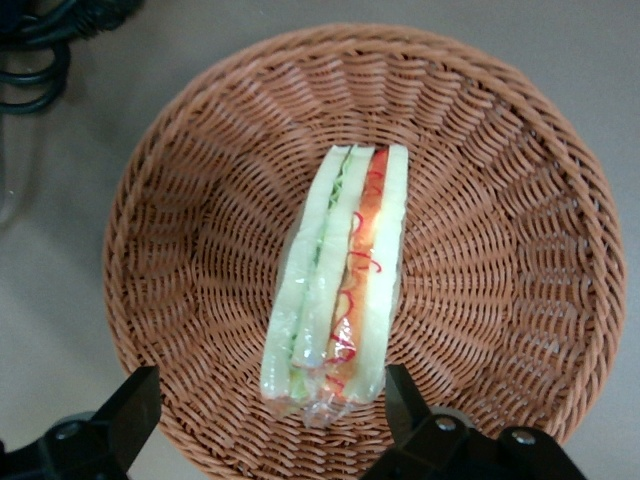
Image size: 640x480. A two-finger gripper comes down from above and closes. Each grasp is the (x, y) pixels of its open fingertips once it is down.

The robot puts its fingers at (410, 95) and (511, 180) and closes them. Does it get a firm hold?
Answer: No

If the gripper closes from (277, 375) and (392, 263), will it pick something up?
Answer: No

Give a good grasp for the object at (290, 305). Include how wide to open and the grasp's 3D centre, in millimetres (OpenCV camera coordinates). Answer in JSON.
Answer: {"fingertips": [[259, 287], [412, 320]], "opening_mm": 70, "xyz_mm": [5, 26, 174]}

